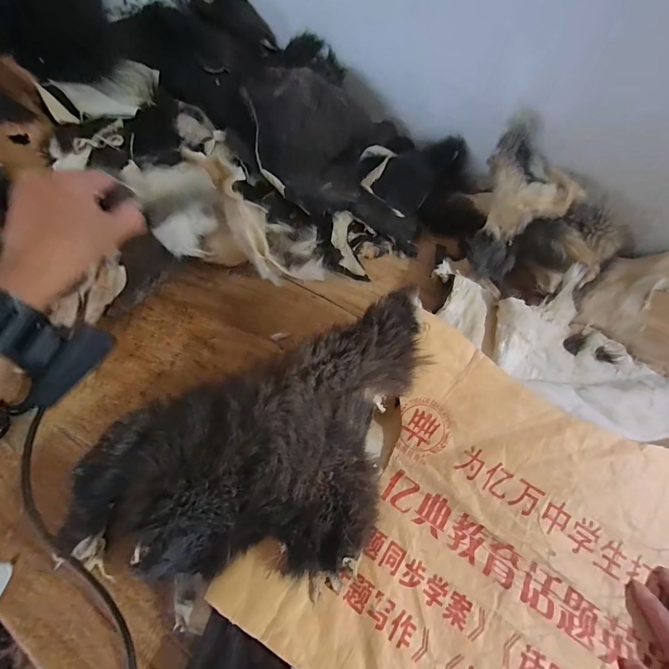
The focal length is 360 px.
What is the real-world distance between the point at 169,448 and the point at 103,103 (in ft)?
1.535

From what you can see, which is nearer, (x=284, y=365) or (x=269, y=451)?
(x=269, y=451)

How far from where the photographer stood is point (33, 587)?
0.299 metres

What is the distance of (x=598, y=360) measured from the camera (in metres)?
0.396

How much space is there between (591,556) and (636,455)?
0.100m

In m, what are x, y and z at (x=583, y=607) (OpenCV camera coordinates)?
(0.206, 0.225, 0.272)

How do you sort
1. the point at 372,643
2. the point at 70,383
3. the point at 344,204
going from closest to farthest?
the point at 372,643 → the point at 70,383 → the point at 344,204

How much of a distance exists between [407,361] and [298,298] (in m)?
0.206

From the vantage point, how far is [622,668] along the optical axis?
0.821 ft

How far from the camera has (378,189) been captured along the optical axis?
504 mm

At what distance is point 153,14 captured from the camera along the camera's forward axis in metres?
0.513

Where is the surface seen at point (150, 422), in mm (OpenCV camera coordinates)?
(-167, 82, 327)

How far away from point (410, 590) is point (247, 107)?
0.591 metres

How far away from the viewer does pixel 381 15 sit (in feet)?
1.719

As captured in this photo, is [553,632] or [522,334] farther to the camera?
[522,334]

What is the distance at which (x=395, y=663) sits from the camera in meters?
0.247

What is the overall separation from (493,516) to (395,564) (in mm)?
98

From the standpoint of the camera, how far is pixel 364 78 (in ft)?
1.808

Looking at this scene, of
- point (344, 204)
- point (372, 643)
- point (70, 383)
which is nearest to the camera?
point (372, 643)

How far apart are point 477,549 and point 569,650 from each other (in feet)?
0.296

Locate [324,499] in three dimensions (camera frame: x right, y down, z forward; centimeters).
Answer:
(-0.8, 13.8, 28.7)

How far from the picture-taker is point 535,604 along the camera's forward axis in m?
0.269

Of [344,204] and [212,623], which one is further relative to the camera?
[344,204]
